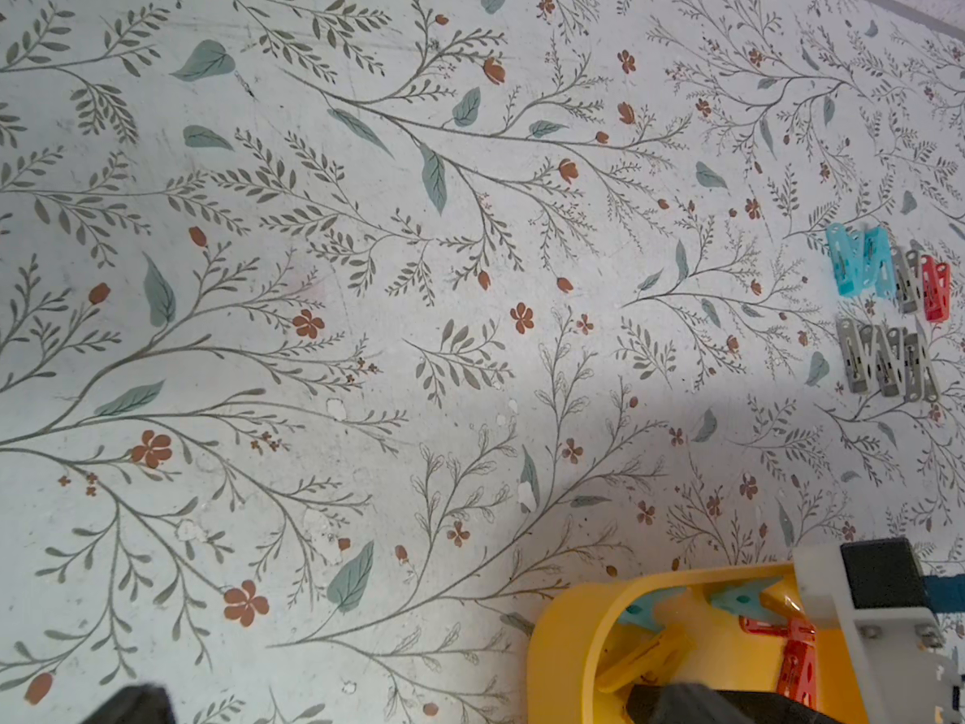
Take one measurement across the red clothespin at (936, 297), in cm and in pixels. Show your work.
True size: about 6.1 cm
Opposite edges: (936, 261), (936, 322)
Apparent size = 322 - 261 = 61 px
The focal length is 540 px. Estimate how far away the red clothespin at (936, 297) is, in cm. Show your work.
Distance = focal length * true size / apparent size = 540 * 6.1 / 61 = 54.0 cm
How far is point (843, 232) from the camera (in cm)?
48.1
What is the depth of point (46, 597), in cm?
22.4
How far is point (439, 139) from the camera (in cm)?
33.0
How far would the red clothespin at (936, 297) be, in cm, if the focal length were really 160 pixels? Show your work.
Distance = focal length * true size / apparent size = 160 * 6.1 / 61 = 16.0 cm
